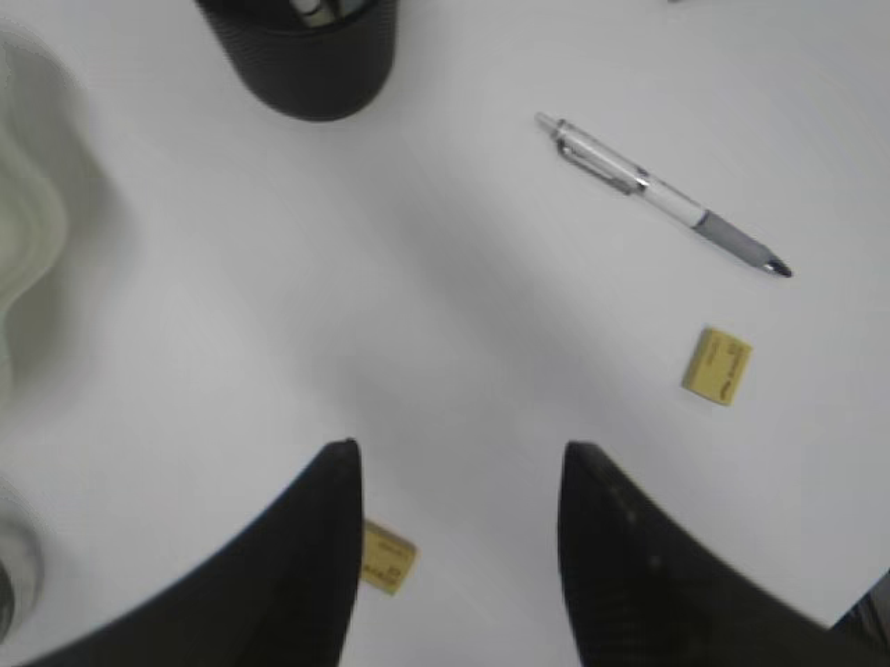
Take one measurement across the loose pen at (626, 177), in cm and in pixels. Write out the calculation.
Real size ~ 14.5 cm
Edge pixels: (538, 122), (785, 277)
Apparent size = sqrt((785 - 538)**2 + (277 - 122)**2) = 292 px
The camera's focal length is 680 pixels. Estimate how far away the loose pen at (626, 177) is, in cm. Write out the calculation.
Depth = focal length * real size / apparent size = 680 * 14.5 / 292 = 33.8 cm
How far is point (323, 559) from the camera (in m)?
0.09
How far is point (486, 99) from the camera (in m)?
0.33
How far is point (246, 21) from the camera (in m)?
0.24
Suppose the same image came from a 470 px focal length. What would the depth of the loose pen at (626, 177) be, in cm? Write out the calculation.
Depth = focal length * real size / apparent size = 470 * 14.5 / 292 = 23.3 cm
